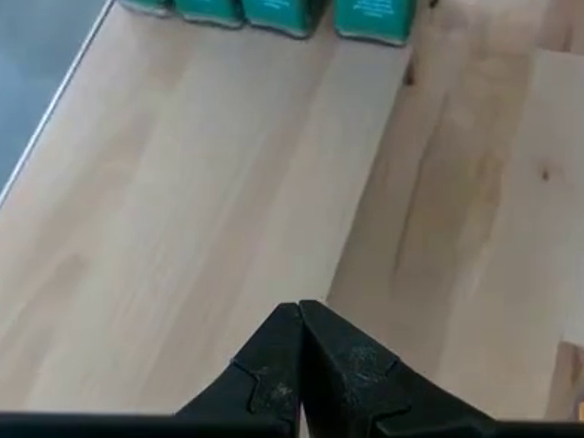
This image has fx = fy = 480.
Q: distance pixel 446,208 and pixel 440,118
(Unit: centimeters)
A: They're about 6.1cm apart.
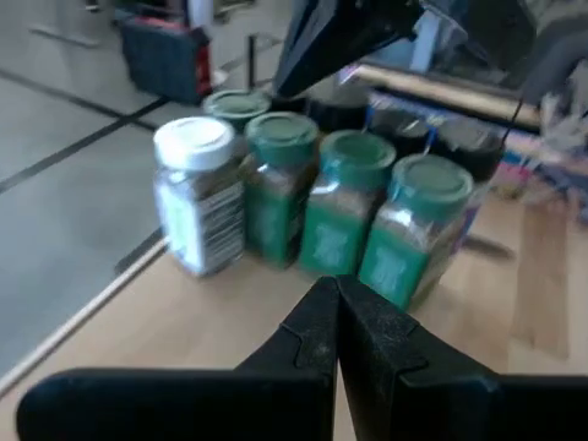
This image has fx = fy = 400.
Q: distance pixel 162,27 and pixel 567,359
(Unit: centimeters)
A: They're about 232.6cm apart.
